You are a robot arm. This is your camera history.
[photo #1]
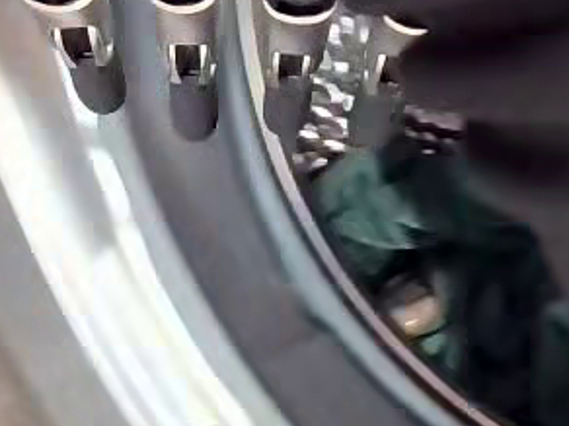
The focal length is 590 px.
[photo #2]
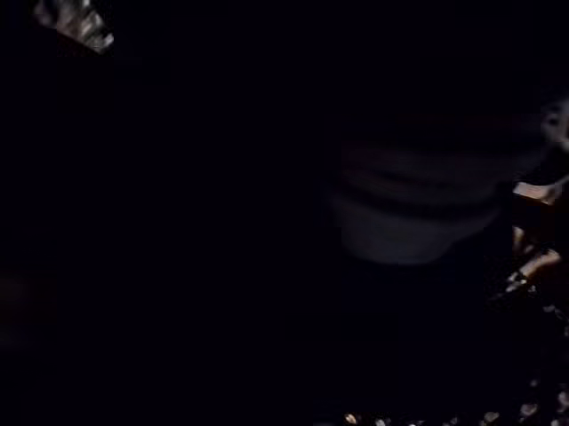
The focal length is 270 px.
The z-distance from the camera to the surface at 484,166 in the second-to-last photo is 3.2 in.
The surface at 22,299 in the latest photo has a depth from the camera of 2.9 in.
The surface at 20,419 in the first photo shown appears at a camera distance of 16.2 in.
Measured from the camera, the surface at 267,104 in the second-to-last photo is 6.0 in away.
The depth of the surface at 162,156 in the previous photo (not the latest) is 8.7 in.
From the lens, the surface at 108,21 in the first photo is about 5.1 in away.
